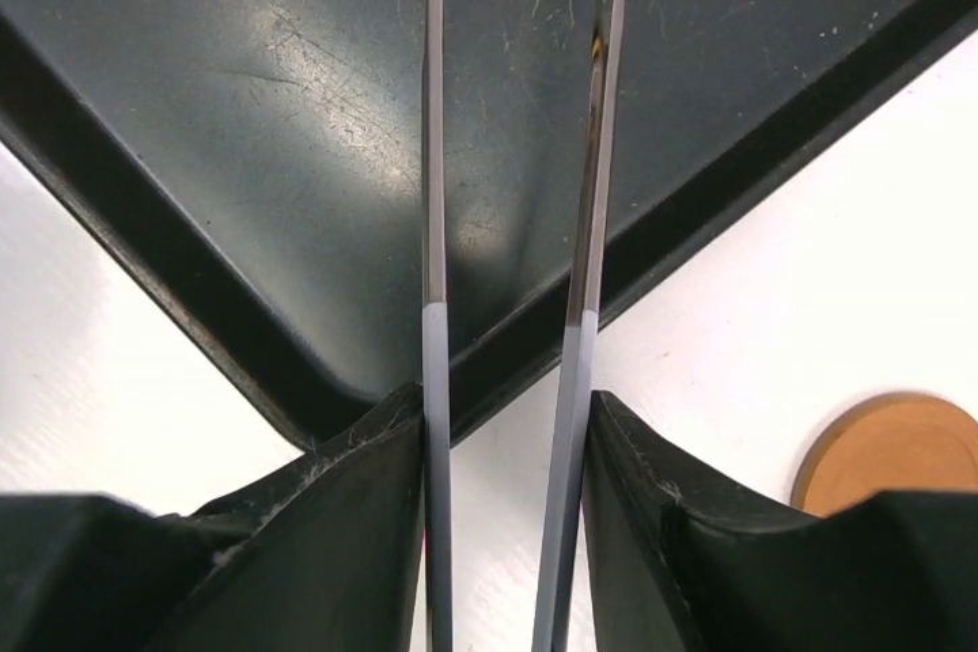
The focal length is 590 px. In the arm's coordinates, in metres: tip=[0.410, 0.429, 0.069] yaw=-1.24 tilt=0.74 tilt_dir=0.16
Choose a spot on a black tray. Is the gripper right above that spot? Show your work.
Black tray: pixel (209, 118)
Spot straight below the gripper: (487, 361)
Gap right in the image: about -0.083 m
Gap up in the image: about 0.074 m
Image right, in the arm's axes = (cos(yaw), sin(yaw)) = (cos(-1.24), sin(-1.24)) = (0.325, -0.946)
Image up, in the arm's axes = (-sin(yaw), cos(yaw)) = (0.946, 0.325)
Move = gap right * image right + gap up * image up = -0.083 * (0.325, -0.946) + 0.074 * (0.946, 0.325) = (0.043, 0.103) m
Goal = tip + move = (0.410, 0.429) + (0.043, 0.103) = (0.453, 0.532) m
Length of the move = sqrt(0.043^2 + 0.103^2) = 0.112 m
Lined up (within 0.02 m)? 0.112 >= 0.02, so no
